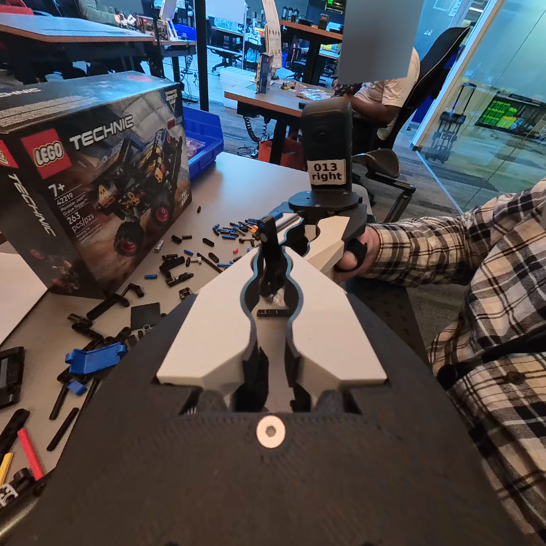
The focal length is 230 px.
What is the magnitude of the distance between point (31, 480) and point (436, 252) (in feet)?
1.63

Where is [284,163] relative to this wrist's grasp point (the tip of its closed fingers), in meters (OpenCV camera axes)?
(0.101, -0.924, 1.812)

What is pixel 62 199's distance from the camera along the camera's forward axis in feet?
0.66

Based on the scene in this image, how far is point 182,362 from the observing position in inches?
2.67

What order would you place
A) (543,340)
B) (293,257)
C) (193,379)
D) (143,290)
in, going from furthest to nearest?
(143,290) → (543,340) → (293,257) → (193,379)

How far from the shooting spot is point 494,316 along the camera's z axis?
0.869ft

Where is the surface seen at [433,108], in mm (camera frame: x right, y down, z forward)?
(2365, -2428, 3375)

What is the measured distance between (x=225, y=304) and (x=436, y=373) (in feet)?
1.16

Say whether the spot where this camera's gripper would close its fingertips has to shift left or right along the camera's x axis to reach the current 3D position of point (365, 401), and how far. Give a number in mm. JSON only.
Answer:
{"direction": "right", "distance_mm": 24}

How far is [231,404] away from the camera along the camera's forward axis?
220mm

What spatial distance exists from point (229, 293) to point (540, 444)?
11.27 inches

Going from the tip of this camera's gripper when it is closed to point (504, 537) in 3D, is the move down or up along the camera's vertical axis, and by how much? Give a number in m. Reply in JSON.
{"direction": "down", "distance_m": 0.061}

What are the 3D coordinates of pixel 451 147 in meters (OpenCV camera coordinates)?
(2.448, -1.719, 3.143)

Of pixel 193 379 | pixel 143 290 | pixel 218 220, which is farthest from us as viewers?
pixel 218 220

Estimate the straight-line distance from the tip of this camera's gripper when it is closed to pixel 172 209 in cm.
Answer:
30.9

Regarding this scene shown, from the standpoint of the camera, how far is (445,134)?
10.480 feet

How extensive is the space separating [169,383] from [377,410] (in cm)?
5.5

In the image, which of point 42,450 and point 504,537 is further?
point 42,450

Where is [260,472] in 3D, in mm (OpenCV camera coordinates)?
(-2, 38, 43)

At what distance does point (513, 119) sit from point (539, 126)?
330mm

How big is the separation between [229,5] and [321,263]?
6.04m

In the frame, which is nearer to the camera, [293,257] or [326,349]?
[326,349]

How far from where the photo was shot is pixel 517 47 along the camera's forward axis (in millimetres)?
2249

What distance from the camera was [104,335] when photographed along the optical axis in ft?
0.85

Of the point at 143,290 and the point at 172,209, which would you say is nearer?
the point at 143,290

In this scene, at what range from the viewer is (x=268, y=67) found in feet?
4.86

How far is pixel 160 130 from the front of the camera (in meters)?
0.31
